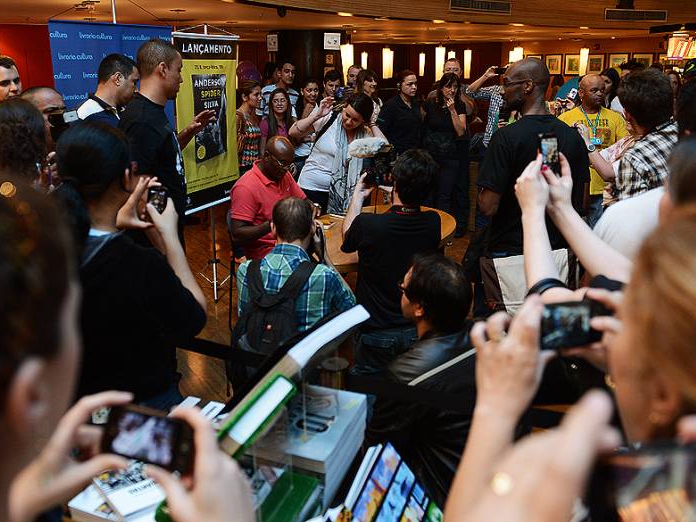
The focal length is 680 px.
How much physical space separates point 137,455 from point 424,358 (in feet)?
4.70

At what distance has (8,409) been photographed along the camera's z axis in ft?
2.02

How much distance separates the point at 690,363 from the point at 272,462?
2.94 ft

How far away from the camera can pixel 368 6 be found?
9.49 m

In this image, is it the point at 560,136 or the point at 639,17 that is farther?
the point at 639,17

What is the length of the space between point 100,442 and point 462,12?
35.9 ft

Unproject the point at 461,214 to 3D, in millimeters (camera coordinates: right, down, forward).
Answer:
(1227, -505, 7438)

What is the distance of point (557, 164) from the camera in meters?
2.07

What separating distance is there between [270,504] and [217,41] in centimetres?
448

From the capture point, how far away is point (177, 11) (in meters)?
9.47

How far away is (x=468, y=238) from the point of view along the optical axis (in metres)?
7.53

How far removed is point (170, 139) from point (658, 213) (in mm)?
2452

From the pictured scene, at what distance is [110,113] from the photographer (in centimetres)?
390

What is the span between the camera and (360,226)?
137 inches

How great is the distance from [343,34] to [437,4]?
3446mm

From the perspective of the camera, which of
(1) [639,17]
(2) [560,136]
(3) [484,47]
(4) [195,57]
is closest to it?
(2) [560,136]

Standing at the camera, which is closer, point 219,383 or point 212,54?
point 219,383

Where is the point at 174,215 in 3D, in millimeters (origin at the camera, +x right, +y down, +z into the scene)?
(-569, -149, 2191)

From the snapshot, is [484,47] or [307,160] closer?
[307,160]

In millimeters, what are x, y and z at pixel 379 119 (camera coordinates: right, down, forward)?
(325, -1479, 7106)

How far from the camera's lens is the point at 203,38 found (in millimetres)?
4945

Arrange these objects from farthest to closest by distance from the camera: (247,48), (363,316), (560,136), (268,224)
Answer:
1. (247,48)
2. (268,224)
3. (560,136)
4. (363,316)

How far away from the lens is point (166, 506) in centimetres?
120
